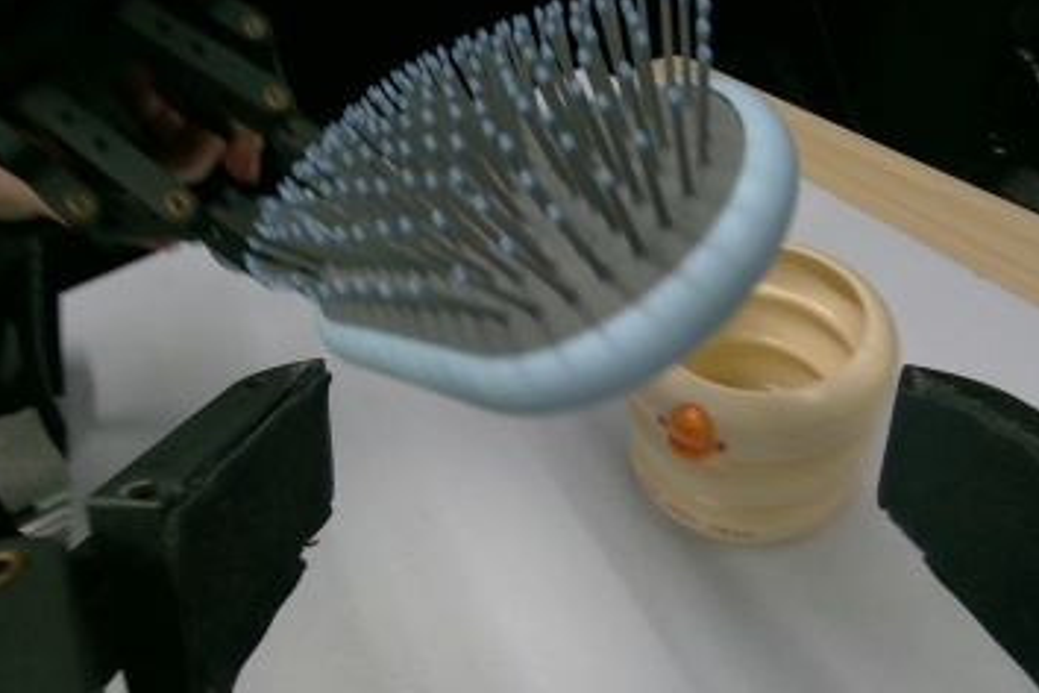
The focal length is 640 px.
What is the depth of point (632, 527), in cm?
29.4
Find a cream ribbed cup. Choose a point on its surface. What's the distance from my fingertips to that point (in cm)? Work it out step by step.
Where the fingertips would meet: pixel (592, 377), depth ≈ 11.2 cm
Cream ribbed cup: pixel (755, 424), depth ≈ 21.3 cm
Forward = object depth − fingertip depth = 21.3 − 11.2 = 10.1 cm
Right of the fingertips ≈ 6.3 cm
Down from the fingertips ≈ 2.2 cm
Total distance = √(forward² + right² + down²) = √(10.1² + 6.3² + 2.2²) = 12.1 cm
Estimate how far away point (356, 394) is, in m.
0.380
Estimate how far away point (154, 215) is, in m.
0.169
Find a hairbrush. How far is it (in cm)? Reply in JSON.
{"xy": [523, 227], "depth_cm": 9.8}
